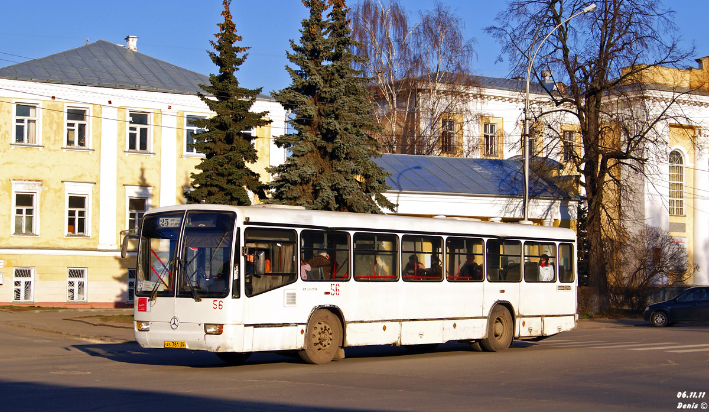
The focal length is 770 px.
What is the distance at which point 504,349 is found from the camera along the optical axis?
17.3m

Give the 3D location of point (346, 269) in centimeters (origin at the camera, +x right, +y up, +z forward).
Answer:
(-15, -117, 1423)

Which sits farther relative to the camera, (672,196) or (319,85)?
(672,196)

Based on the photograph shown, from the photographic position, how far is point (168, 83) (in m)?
38.8

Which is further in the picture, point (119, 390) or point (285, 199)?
point (285, 199)

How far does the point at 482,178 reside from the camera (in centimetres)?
3681

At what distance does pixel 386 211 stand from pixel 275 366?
18691mm

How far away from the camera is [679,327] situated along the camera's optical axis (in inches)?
1100

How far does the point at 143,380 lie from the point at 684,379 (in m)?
8.25

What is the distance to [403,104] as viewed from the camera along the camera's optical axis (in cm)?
4997

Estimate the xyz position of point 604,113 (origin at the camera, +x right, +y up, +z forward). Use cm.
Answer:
(1073, 399, 3322)

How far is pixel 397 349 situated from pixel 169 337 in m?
6.80

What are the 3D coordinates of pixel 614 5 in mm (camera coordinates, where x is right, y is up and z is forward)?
(11119, 8557, 33031)

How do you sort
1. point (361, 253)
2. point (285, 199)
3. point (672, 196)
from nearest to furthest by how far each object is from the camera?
point (361, 253) → point (285, 199) → point (672, 196)

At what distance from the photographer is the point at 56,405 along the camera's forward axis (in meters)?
8.88

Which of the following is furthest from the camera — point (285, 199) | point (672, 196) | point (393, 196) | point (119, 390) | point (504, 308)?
point (672, 196)

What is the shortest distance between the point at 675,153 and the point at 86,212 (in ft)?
119

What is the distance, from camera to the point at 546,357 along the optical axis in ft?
51.4

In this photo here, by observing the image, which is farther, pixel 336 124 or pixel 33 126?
pixel 33 126

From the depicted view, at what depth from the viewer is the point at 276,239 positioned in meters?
13.2

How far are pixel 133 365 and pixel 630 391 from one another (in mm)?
8452

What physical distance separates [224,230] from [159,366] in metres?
3.01

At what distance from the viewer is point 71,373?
12.2m
